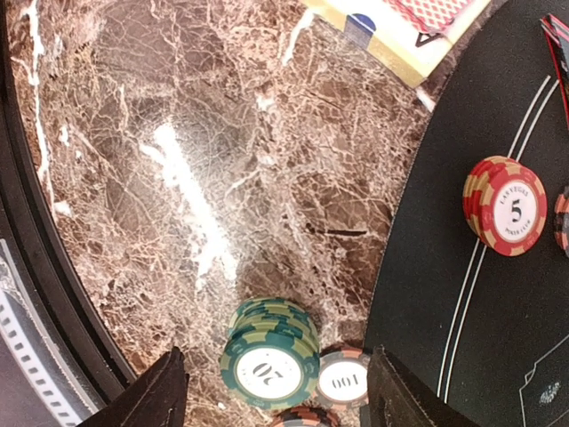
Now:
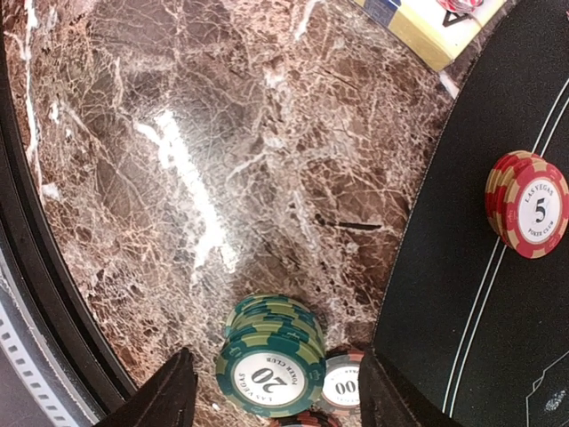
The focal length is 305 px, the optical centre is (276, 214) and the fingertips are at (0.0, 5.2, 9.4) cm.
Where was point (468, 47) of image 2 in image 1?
[442, 62]
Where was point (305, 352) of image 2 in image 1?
[299, 347]
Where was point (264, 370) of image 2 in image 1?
[264, 365]
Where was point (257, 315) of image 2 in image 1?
[256, 315]
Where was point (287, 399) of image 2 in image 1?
[286, 392]
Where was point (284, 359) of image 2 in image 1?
[281, 354]
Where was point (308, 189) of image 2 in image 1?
[298, 201]
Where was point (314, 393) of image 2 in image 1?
[309, 385]
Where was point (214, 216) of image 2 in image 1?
[215, 228]
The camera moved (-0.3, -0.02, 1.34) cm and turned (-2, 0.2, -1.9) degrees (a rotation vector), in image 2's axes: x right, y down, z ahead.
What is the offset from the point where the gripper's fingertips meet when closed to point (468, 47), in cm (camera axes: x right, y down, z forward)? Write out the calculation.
In image 1: (442, 62)
Lens distortion: too large to triangulate
Estimated depth ~ 9.9 cm
Right of the camera ~ 8.2 cm
Down from the camera ~ -7.1 cm
Offset = (right, down, depth) - fingertips = (8.2, -7.1, 9.9) - (0.0, 5.2, 9.4) = (8.2, -12.3, 0.5) cm
If I closed now, would that point be between the fingertips? no
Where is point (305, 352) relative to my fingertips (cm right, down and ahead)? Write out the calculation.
In image 1: (299, 347)
Lens distortion: small
With the camera's turn undone = (299, 347) rotated by (2, -0.2, 1.9) degrees = (293, 335)
Parallax in y = 335 - 352 = -17 px
Pixels from centre = 335 - 214 = 121 px
Depth = (focal length * move down - pixels from centre * move ahead) / parallax = (305 * (-0.02) - 121 * 1.34) / (-17) = (-6.1 - 162.14) / (-17) = -168.24 / (-17) = 9.9 cm
Right of the camera ~ 1.0 cm
Down from the camera ~ 4.8 cm
Offset = (right, down, depth) - fingertips = (1.0, 4.8, 9.9) - (0.0, 5.2, 9.4) = (1.0, -0.4, 0.5) cm
If I closed now, would that point be between the fingertips? maybe
